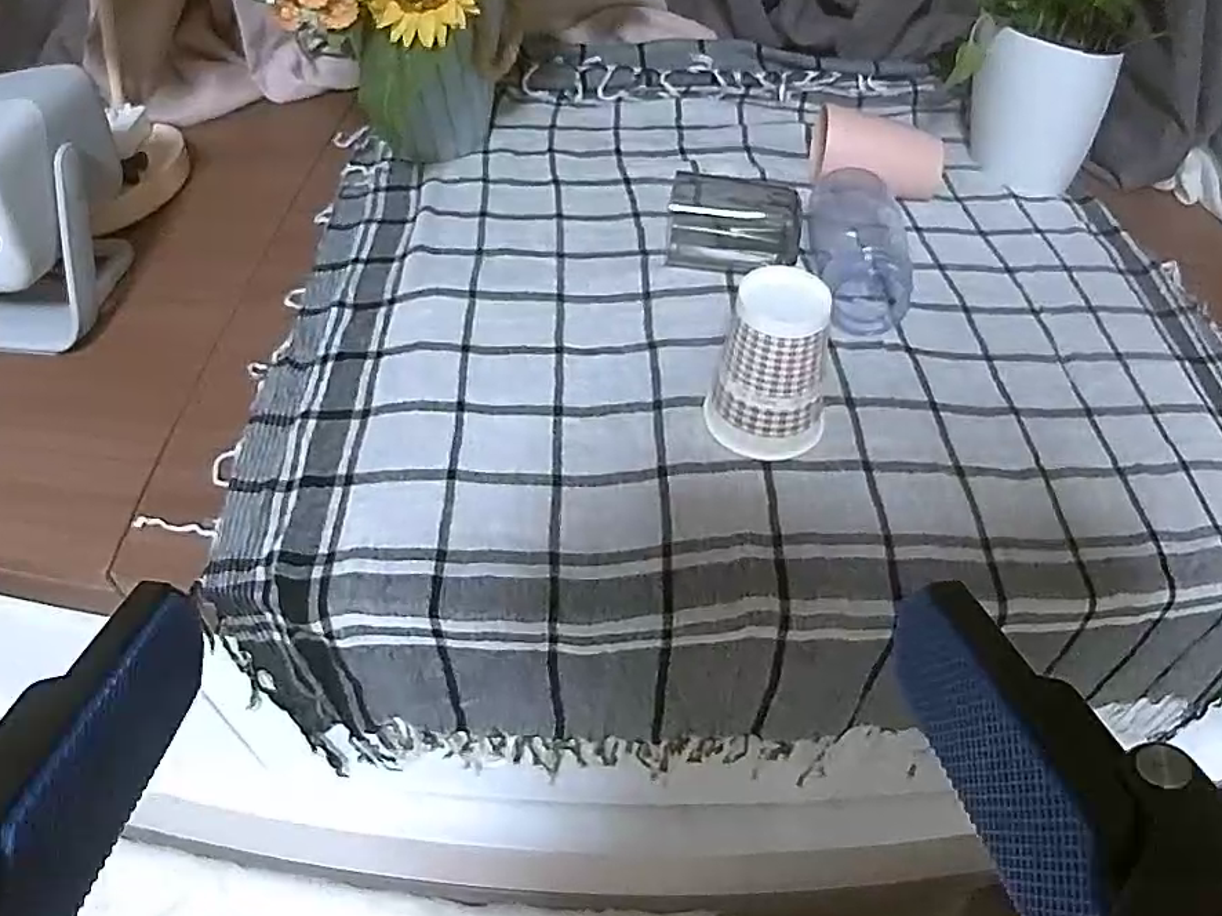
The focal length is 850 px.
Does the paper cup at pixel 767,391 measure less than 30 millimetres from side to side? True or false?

false

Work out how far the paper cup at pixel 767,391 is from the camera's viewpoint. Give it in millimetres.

448 millimetres

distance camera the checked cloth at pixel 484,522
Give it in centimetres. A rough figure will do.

45 centimetres

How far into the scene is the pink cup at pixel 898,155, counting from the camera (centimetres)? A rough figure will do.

64 centimetres

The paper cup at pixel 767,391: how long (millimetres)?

109 millimetres

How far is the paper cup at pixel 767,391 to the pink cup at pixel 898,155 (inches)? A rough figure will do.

12 inches

